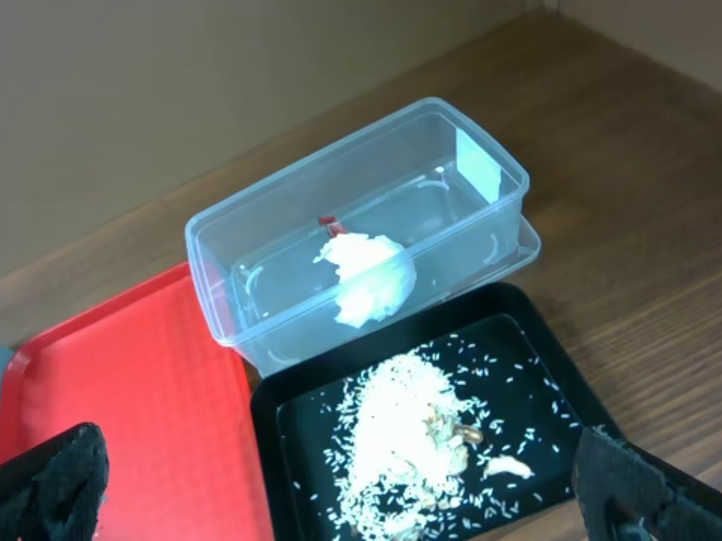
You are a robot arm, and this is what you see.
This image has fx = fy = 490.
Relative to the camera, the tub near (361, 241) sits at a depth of 0.521 meters.
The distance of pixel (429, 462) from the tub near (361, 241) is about 0.229 meters.
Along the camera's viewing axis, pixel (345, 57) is 0.713 meters out.
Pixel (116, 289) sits 0.638 meters from the camera.
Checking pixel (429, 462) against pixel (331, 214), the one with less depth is pixel (429, 462).
